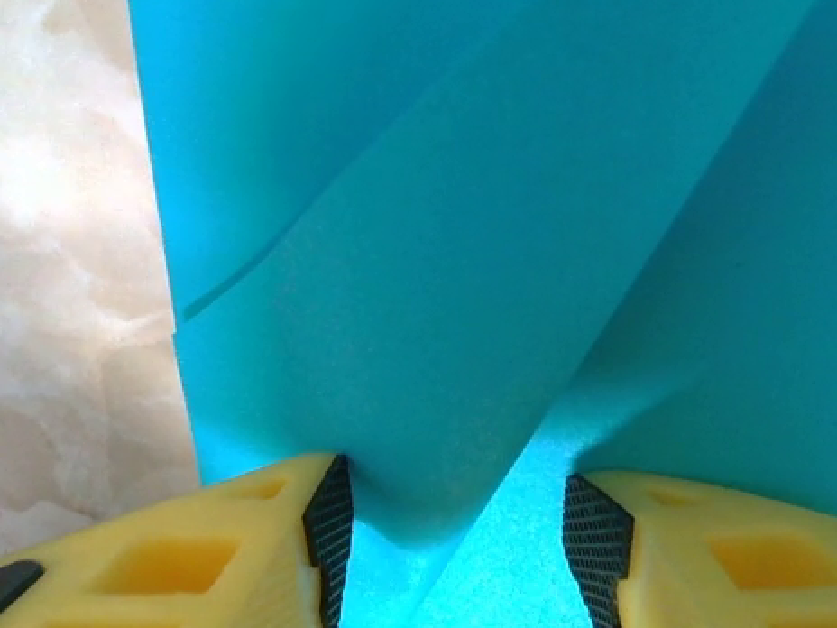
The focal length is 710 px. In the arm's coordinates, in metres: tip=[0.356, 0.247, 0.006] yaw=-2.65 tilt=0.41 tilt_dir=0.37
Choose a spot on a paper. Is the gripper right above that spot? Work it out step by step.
Paper: at (439, 120)
Where the gripper would land: (474, 487)
Error right in the picture ≈ -0.004 m
Error up in the picture ≈ 0.049 m
Picture right, in the arm's axes = (cos(yaw), sin(yaw)) = (cos(-2.65), sin(-2.65)) = (-0.882, -0.472)
Picture up, in the arm's axes = (-sin(yaw), cos(yaw)) = (0.472, -0.882)
Move = error right * picture right + error up * picture up = -0.004 * (-0.882, -0.472) + 0.049 * (0.472, -0.882) = (0.027, -0.041) m
New position = tip + move = (0.356, 0.247) + (0.027, -0.041) = (0.383, 0.206) m
Distance to move = sqrt(0.027^2 + (-0.041)^2) = 0.049 m
Lined up (within 0.02 m)? 0.049 >= 0.02, so no
